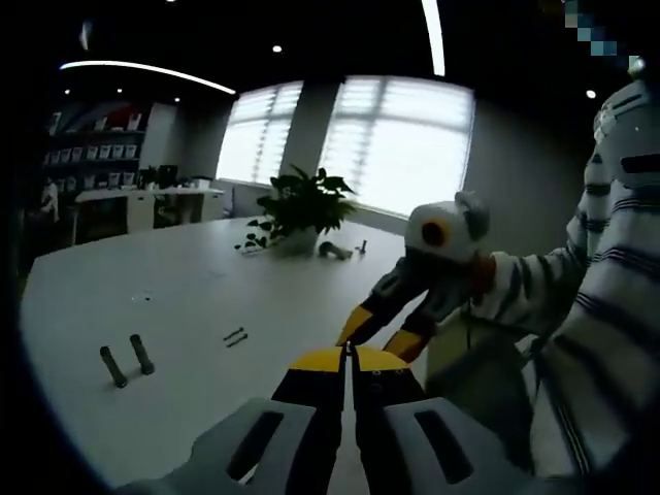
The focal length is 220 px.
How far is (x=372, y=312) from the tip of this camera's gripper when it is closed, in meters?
0.078

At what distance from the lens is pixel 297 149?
8.844ft

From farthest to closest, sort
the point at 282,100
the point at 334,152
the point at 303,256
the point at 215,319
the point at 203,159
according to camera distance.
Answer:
1. the point at 203,159
2. the point at 282,100
3. the point at 334,152
4. the point at 303,256
5. the point at 215,319

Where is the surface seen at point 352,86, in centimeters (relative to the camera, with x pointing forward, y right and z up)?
(230.9, 8.8, 222.0)

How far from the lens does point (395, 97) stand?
214.2 cm

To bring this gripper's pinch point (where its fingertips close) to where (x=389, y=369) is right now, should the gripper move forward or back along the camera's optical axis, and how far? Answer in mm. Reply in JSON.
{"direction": "back", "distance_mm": 29}

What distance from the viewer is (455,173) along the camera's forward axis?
82.00 inches

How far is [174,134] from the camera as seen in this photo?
327.8 cm

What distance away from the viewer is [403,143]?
2235 millimetres

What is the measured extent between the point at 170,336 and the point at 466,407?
0.512m

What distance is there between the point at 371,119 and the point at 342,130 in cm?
39.9

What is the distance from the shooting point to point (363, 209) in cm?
251.7

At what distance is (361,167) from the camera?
2.473m

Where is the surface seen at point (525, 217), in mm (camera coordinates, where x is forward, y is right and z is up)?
(1785, 1988, 384)

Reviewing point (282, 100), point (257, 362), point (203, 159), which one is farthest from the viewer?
point (203, 159)

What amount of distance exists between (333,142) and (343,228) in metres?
1.488

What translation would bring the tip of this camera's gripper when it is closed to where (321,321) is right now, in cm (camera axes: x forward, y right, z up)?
(36.1, -5.9, -9.9)

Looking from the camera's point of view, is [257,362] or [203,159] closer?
[257,362]

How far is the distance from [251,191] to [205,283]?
1.339 metres

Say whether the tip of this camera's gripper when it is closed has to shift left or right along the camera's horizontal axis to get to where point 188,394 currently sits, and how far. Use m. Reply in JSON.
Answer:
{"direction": "left", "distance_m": 0.226}

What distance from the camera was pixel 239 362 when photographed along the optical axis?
0.974ft

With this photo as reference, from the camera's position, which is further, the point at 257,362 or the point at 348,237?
the point at 348,237

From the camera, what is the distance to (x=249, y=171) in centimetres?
320.2

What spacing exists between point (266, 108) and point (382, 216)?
2.683 metres

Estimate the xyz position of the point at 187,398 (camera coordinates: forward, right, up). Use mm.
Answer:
(190, -220, -204)

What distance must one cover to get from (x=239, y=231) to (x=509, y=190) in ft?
8.307

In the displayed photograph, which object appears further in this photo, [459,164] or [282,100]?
[282,100]
